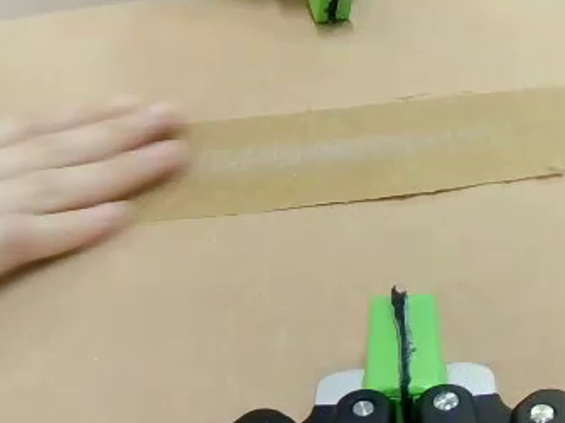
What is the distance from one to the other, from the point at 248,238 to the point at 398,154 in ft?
0.209

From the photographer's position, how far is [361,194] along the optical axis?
0.205 metres

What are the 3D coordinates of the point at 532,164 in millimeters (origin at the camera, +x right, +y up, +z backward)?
(90, 16, -208)

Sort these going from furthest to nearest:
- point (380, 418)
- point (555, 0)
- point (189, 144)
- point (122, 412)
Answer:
point (555, 0) > point (189, 144) > point (122, 412) > point (380, 418)

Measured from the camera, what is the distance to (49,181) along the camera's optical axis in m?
0.201

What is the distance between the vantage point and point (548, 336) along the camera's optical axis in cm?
16.3

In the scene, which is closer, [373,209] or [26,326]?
[26,326]

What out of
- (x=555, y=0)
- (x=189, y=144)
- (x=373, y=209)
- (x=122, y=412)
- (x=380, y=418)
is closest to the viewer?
(x=380, y=418)

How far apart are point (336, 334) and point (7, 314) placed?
10.3cm

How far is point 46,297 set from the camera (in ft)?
0.608

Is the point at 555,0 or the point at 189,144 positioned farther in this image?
the point at 555,0

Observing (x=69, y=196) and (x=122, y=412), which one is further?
(x=69, y=196)

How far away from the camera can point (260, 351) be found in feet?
0.557

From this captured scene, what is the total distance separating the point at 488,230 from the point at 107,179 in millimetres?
130

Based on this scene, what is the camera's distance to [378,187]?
0.207 meters

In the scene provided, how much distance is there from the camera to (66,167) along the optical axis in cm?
20.7

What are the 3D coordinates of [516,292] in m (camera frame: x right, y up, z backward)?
(0.070, -0.025, -0.174)

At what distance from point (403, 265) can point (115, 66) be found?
16.2 centimetres

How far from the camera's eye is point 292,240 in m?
0.195

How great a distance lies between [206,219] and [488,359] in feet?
0.328

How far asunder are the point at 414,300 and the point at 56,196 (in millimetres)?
126

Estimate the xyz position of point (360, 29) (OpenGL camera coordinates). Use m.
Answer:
(0.035, 0.084, -0.273)

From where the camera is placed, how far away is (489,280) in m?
0.178
